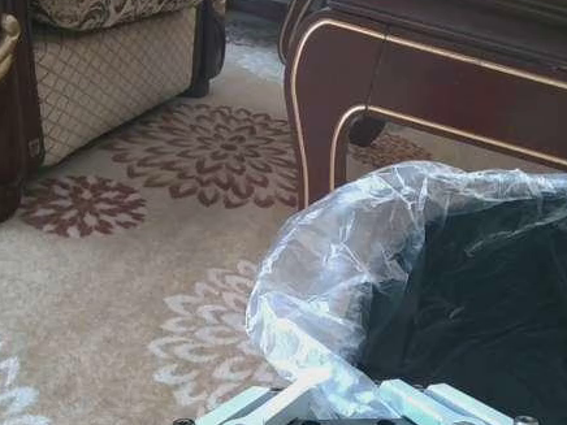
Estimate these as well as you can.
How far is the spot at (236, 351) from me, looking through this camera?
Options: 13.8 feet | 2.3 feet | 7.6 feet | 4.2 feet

2.3 feet

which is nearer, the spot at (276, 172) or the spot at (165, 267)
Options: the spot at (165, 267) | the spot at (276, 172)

the spot at (165, 267)

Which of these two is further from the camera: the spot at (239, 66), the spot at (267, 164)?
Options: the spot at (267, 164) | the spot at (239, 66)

the spot at (239, 66)

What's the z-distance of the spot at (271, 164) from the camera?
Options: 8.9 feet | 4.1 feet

4.1 feet

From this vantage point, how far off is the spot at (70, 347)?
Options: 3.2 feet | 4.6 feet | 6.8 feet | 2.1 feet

2.1 feet

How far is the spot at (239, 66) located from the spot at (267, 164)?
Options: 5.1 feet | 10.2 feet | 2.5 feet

2.5 feet

